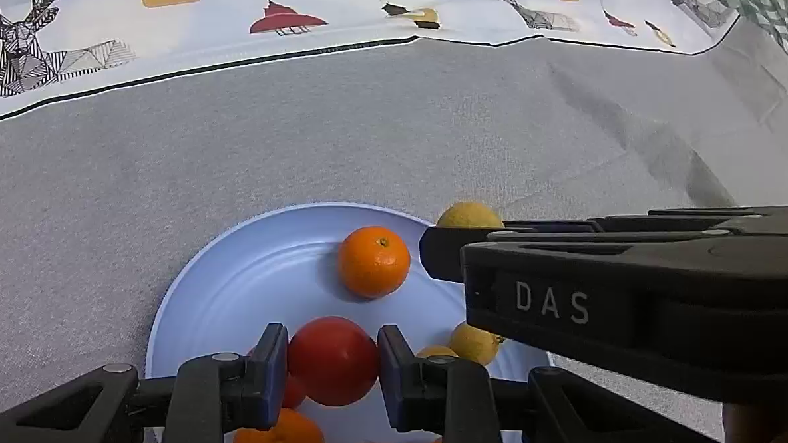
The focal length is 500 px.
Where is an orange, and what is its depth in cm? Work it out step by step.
Location: (374, 261)
Edge pixels: (337, 263), (410, 263)
Size in the image = 410 - 337 = 73 px
Physical size ~ 4.0 cm
Depth = focal length * physical size / size in the image = 500 * 4.0 / 73 = 27.4 cm
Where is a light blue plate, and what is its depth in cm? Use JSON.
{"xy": [243, 285], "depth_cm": 26.1}
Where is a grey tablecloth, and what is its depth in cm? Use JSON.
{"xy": [16, 238], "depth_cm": 25.5}
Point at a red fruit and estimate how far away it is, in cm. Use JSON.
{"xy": [333, 361], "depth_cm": 14.0}
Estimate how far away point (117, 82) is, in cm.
36.3
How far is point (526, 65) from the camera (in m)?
0.503
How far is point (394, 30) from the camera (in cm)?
48.1
